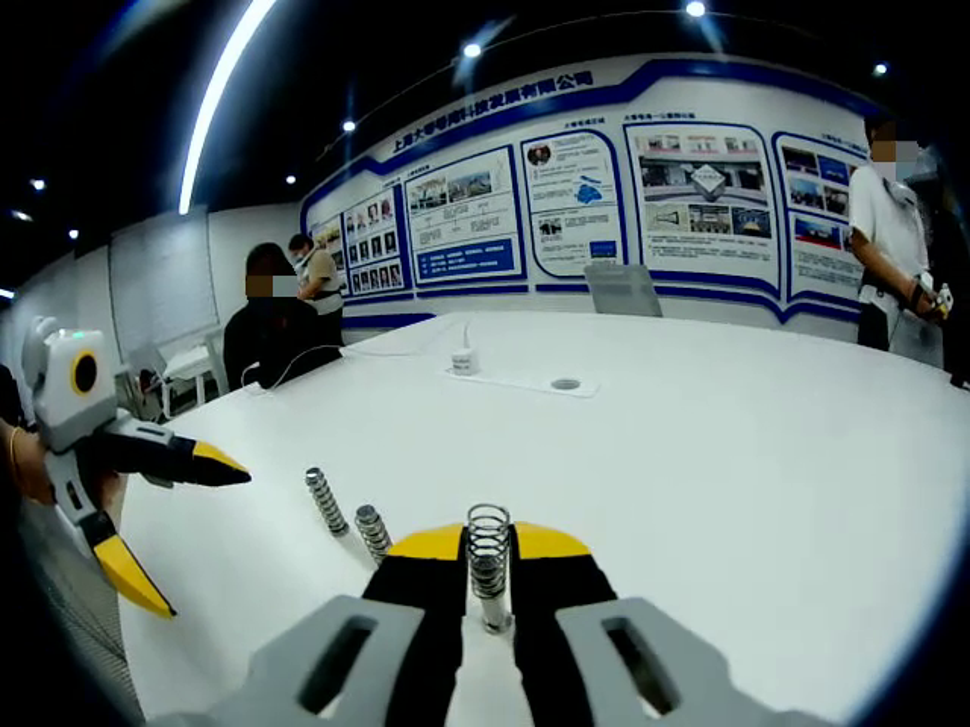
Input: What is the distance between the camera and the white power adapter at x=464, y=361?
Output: 51 centimetres
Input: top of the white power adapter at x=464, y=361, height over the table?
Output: 4 centimetres
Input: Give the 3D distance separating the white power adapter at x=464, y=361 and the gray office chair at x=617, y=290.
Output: 108 centimetres
